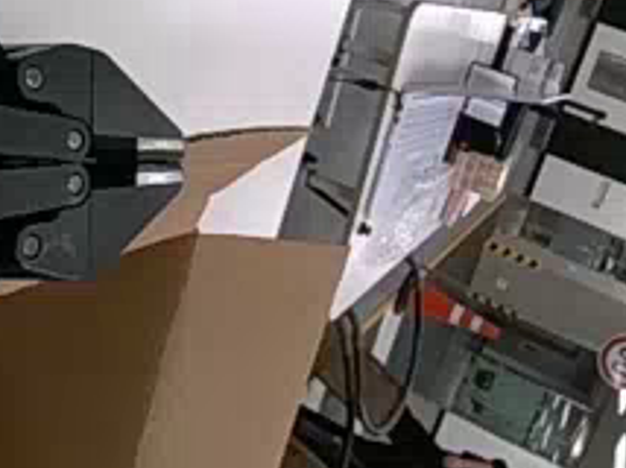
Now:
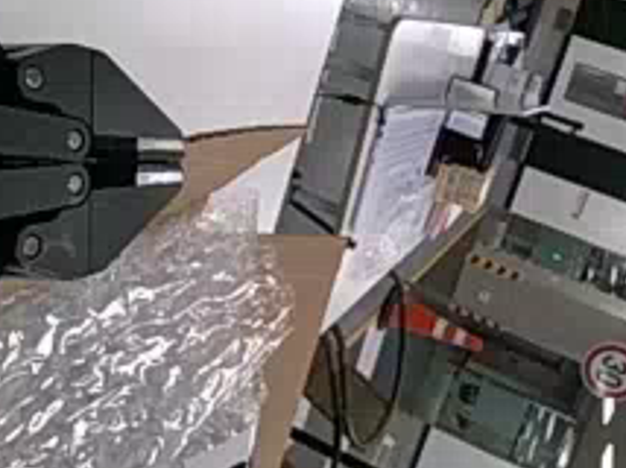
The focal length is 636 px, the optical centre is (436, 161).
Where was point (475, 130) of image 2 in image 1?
[494, 117]
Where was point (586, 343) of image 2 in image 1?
[604, 333]
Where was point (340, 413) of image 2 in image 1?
[354, 397]
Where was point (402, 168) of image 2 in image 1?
[419, 154]
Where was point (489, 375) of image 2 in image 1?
[506, 363]
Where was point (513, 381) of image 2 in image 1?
[529, 369]
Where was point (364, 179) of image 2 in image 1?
[379, 166]
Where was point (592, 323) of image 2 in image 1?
[610, 313]
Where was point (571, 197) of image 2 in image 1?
[592, 186]
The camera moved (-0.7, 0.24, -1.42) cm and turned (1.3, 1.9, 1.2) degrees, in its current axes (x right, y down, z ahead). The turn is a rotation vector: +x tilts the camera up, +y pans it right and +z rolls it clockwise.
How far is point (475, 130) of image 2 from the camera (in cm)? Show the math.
Same point in image 1: (494, 117)
Lens distortion: small
Corrected for the turn = (494, 117) rotated by (-1.3, -1.9, -1.2) degrees = (472, 131)
Parallax in x = 472 - 475 = -3 px, too small to triangulate
Depth by eye ≈ 144.5 cm
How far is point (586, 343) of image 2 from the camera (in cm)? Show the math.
Same point in image 1: (604, 333)
Lens distortion: small
Corrected for the turn = (604, 333) rotated by (-1.3, -1.9, -1.2) degrees = (586, 344)
Parallax in y = 344 - 343 = 1 px, too small to triangulate
Depth by eye ≈ 799.3 cm
